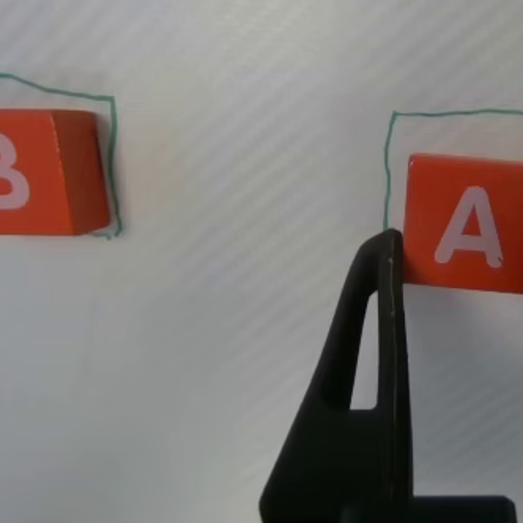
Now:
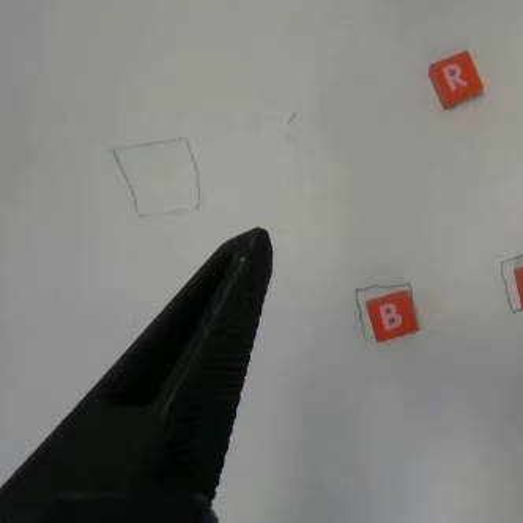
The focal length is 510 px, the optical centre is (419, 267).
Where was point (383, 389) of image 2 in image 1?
[11, 351]
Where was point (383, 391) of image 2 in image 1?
[11, 354]
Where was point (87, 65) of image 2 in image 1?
out of view
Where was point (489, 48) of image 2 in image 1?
out of view
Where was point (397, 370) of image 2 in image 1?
[52, 318]
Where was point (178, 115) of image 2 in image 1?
out of view
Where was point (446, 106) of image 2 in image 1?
out of view
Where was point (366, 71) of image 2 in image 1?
out of view
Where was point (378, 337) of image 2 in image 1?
out of view
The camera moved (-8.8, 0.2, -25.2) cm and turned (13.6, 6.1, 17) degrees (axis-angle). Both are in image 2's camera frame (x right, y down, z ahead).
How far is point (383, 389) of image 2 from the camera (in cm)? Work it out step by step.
Match in image 1: (11, 351)
Lens distortion: too large to triangulate
Depth by eye ≈ 37.0 cm
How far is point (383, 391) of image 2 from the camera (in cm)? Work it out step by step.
Match in image 1: (11, 354)
Lens distortion: too large to triangulate
Depth by eye ≈ 37.0 cm
